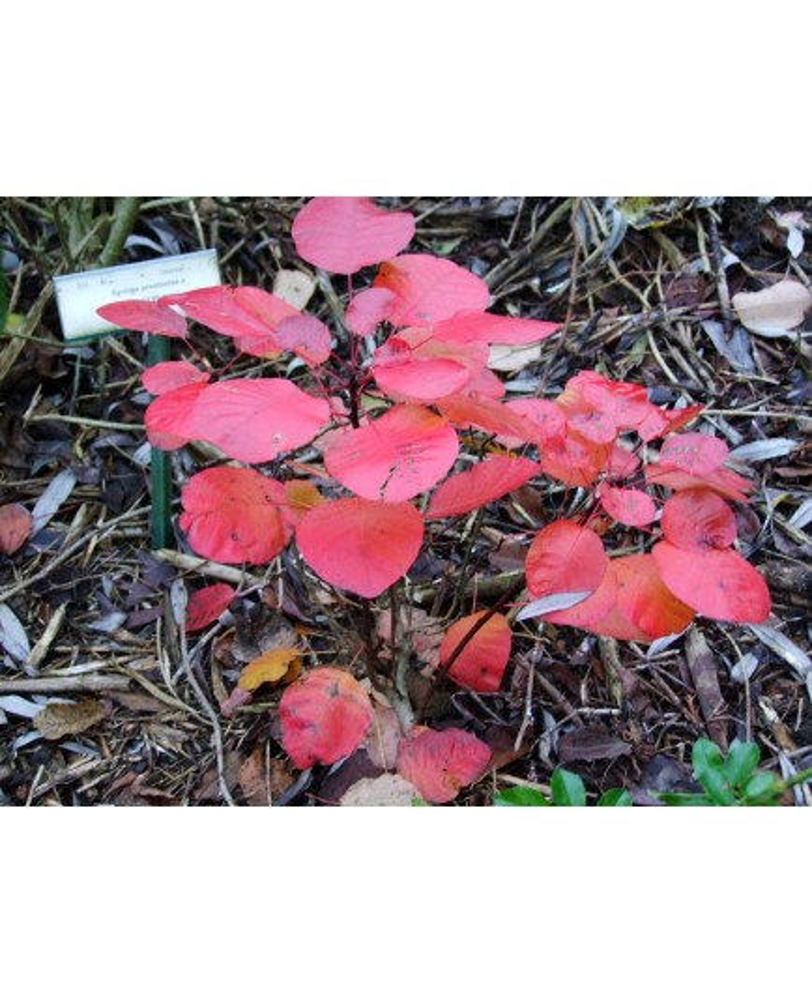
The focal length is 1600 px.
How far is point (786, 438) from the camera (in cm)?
126.3
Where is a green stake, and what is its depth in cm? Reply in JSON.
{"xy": [159, 463], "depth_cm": 122.7}
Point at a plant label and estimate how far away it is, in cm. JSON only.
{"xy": [128, 287], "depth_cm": 122.7}
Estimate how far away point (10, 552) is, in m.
1.255
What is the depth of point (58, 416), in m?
1.328
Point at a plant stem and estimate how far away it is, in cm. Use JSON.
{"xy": [470, 637], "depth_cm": 104.4}
